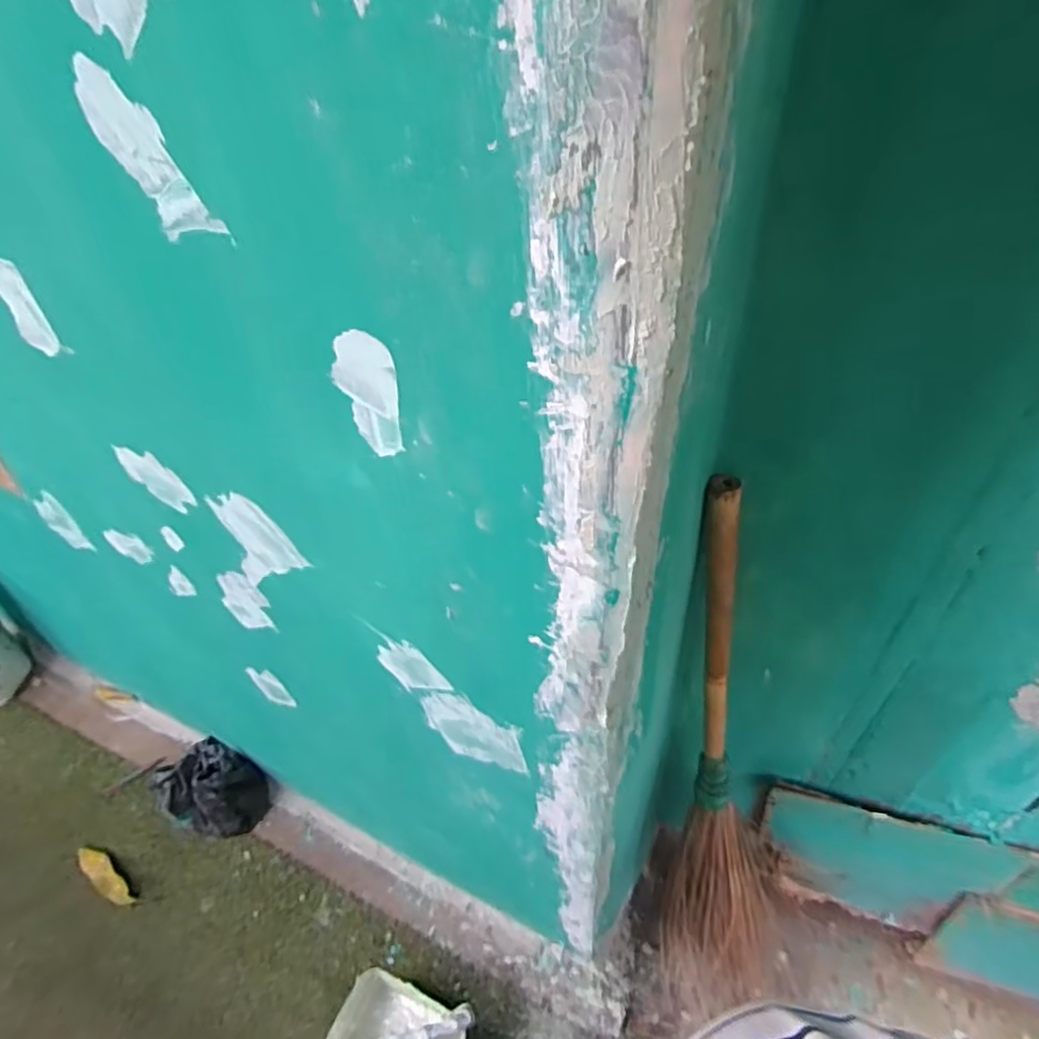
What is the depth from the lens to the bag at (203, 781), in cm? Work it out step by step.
Opposite edges: (177, 760), (254, 828)
Actual span across the view ≈ 20.9 cm
Span in pixels = √((254 − 177)² + (828 − 760)²) = 103 px
Focal length ≈ 690 px
Depth = focal length × actual span / span in pixels = 690 × 20.9 / 103 = 140.0 cm
